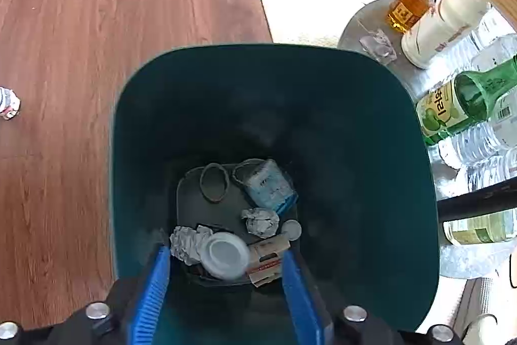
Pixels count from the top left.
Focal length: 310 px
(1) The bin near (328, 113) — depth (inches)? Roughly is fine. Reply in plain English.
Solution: The bin near (328, 113) lies at roughly 12 in from the camera.
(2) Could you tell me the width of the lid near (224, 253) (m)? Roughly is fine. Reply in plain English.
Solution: The lid near (224, 253) is roughly 0.07 m across.
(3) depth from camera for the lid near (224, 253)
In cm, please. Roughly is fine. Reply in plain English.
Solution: Relative to the camera, the lid near (224, 253) sits at a depth of 40 cm.
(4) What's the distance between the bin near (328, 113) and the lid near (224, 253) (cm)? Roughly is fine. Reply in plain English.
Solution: From the bin near (328, 113) to the lid near (224, 253) it is 22 cm.
